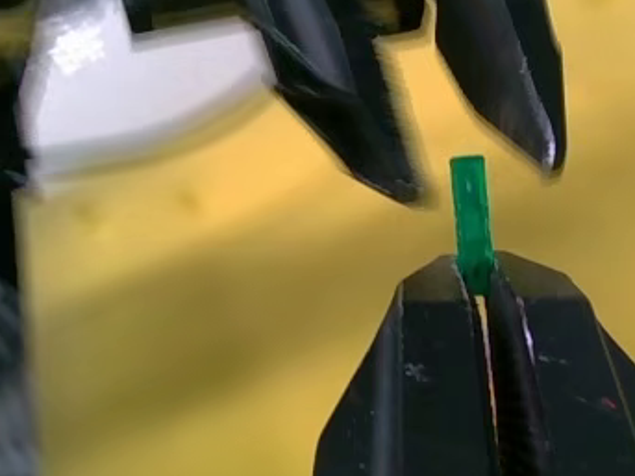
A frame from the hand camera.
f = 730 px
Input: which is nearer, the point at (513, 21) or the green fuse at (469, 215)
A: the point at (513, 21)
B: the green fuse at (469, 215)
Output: B
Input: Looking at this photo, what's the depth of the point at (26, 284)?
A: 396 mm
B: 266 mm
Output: A
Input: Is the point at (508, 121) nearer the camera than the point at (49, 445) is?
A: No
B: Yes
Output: B
